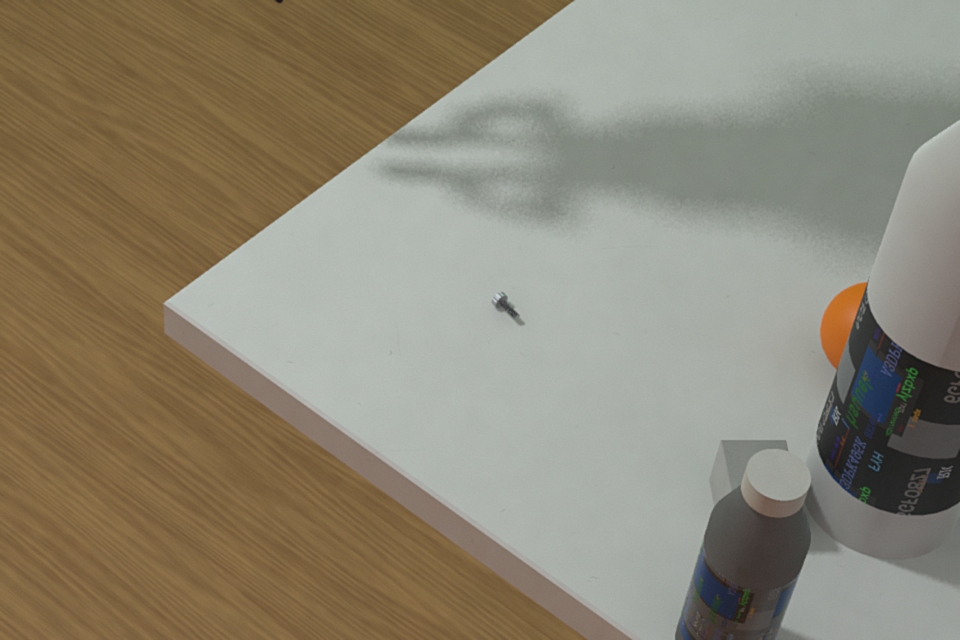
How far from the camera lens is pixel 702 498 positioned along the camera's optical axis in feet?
3.44

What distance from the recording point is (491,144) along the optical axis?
48.25 inches

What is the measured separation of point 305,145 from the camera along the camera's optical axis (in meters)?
2.28

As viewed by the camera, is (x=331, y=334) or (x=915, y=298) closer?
(x=915, y=298)

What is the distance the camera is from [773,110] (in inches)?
50.12

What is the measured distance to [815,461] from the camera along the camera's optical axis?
40.60 inches

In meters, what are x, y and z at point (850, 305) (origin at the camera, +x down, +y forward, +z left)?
(-0.008, 1.087, -0.211)

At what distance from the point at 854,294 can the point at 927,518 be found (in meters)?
0.15

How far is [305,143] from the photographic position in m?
2.28

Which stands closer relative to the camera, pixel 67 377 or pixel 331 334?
pixel 331 334

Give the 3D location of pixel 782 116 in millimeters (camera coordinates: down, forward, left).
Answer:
(-135, 1270, -201)

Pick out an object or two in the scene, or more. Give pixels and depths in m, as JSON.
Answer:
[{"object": "bottle", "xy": [750, 554], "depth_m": 0.893}]

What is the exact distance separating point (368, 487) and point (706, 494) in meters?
0.93

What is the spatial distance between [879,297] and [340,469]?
1.09 m

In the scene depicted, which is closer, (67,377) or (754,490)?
(754,490)

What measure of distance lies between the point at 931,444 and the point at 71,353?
4.127ft

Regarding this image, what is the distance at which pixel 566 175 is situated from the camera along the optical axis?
3.978 ft

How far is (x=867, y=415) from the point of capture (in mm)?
967
